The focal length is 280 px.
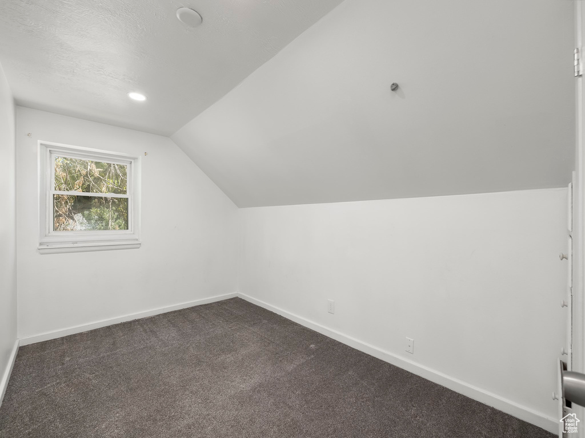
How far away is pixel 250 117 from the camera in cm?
239

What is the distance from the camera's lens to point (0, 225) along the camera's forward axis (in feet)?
6.02

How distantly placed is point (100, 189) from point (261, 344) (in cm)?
250

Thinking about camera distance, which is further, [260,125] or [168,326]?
[168,326]

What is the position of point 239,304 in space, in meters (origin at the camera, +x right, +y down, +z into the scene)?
(-0.74, 1.19, 3.85)

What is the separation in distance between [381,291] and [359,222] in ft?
2.07

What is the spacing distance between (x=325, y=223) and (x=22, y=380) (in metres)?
2.73

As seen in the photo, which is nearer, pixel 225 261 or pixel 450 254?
pixel 450 254

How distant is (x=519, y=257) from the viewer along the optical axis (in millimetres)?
1666

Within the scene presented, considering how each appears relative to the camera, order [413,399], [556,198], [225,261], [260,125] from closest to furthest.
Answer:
[556,198], [413,399], [260,125], [225,261]

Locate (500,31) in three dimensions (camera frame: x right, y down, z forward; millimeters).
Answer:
(857, -777, 1143)

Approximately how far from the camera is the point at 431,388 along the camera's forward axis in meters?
1.94

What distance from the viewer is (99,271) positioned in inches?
120

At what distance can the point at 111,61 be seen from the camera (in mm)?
1869

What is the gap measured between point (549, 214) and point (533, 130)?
1.71 ft

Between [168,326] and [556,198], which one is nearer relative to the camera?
[556,198]

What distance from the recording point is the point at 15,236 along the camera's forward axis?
8.32 feet

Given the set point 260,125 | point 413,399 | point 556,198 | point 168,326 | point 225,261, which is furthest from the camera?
point 225,261

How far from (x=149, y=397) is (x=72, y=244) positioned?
1922mm

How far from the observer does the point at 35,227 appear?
270 cm

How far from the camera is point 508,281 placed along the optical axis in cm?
171

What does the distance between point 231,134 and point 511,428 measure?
298 cm

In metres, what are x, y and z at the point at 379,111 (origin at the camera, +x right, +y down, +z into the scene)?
(0.53, -0.67, 1.71)
